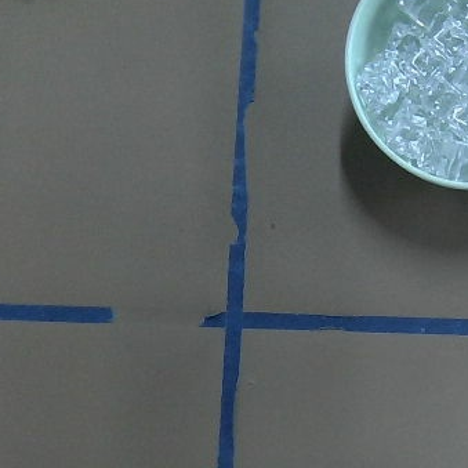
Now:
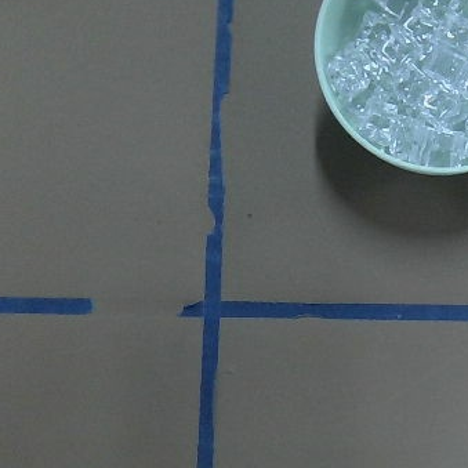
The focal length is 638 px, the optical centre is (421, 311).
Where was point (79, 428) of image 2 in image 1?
[98, 438]
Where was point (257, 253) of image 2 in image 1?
[280, 264]
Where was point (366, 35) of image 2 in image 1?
[395, 46]
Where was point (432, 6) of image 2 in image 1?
[463, 18]
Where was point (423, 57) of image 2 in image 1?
[452, 69]
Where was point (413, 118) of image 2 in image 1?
[441, 131]
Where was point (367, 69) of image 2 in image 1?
[397, 81]
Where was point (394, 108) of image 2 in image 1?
[422, 121]
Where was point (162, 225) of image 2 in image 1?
[185, 234]
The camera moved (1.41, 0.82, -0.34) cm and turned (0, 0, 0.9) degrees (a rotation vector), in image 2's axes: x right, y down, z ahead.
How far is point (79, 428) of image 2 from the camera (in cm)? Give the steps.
In image 1: (98, 438)
Lens distortion: small
With the camera's turn undone = (98, 438) rotated by (0, 0, -0.9) degrees = (100, 443)
Parallax in x = 100 - 79 = 21 px
Pixels from centre = 100 - 421 = -321 px
Depth = (focal length · move right - pixels from centre · move ahead) / parallax = (638 · 1.41 - (-321) · (-0.34)) / 21 = (899.58 - 109.14) / 21 = 790.44 / 21 = 37.6 cm
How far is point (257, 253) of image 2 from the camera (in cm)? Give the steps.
In image 1: (280, 264)
Lens distortion: small
With the camera's turn undone = (280, 264) rotated by (0, 0, -0.9) degrees = (279, 266)
Parallax in x = 279 - 257 = 22 px
Pixels from centre = 279 - 421 = -142 px
Depth = (focal length · move right - pixels from centre · move ahead) / parallax = (638 · 1.41 - (-142) · (-0.34)) / 22 = (899.58 - 48.28) / 22 = 851.3 / 22 = 38.7 cm
